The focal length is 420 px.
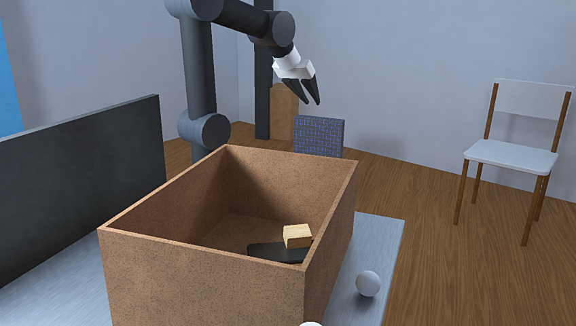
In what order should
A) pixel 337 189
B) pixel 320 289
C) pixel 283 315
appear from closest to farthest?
pixel 283 315 < pixel 320 289 < pixel 337 189

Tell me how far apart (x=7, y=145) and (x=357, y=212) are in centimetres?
72.8

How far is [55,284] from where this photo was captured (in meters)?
0.734

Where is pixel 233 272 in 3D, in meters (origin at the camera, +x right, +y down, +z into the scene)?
(-0.069, 0.139, 0.534)

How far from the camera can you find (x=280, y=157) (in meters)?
0.899

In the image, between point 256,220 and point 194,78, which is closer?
point 194,78

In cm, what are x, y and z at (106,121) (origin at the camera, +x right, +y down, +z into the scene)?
(-41.1, -9.3, 95.6)

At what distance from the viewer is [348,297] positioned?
2.351 ft

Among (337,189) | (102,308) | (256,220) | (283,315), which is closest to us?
(283,315)

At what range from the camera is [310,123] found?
2343 millimetres

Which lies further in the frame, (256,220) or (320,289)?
(256,220)

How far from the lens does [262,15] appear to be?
0.973 meters

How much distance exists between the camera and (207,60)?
0.885 m

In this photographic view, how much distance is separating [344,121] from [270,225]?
1.466 m

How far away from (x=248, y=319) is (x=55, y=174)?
0.539 m

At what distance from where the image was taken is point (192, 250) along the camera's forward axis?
54.2cm

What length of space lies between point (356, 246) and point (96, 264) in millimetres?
510

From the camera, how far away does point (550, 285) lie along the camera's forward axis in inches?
80.33

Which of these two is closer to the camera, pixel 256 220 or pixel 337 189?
pixel 337 189

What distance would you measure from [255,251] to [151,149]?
47.0cm

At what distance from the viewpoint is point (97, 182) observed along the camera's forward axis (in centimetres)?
95.5

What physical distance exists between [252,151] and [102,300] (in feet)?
1.327

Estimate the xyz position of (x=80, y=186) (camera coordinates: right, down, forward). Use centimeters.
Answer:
(-44.8, 5.1, 91.0)
